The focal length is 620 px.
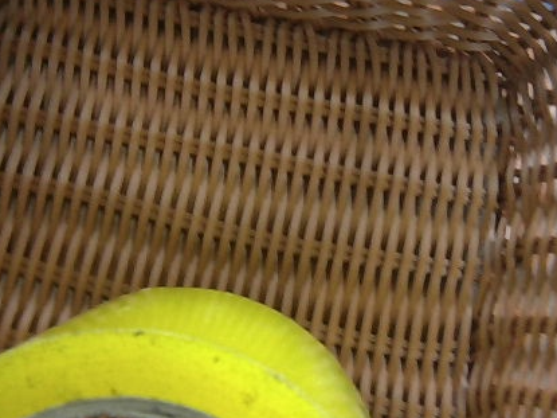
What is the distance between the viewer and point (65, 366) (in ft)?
0.377

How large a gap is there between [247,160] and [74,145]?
0.183 ft

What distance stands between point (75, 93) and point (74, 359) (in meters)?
0.113

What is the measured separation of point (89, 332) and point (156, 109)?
0.340ft

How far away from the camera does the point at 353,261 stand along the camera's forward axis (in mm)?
200

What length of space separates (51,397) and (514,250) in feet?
0.467

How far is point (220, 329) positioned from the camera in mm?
122

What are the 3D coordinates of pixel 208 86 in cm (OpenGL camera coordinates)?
(-2.3, 4.0, -20.4)

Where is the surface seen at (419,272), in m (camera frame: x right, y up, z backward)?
(0.046, -0.020, -0.201)

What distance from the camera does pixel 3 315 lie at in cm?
19.8

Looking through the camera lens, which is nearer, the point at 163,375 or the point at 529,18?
the point at 163,375

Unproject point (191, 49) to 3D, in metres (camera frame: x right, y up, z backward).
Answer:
(-0.029, 0.053, -0.206)

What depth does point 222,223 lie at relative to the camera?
0.661ft

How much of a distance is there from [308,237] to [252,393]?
92 millimetres

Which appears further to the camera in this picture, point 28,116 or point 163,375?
point 28,116

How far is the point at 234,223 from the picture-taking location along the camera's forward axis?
20.2 centimetres

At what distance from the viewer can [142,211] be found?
7.86 inches

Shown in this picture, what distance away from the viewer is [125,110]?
0.665ft

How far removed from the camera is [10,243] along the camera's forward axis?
20.1cm

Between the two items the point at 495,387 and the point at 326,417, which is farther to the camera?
the point at 495,387

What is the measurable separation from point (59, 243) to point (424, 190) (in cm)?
11.8
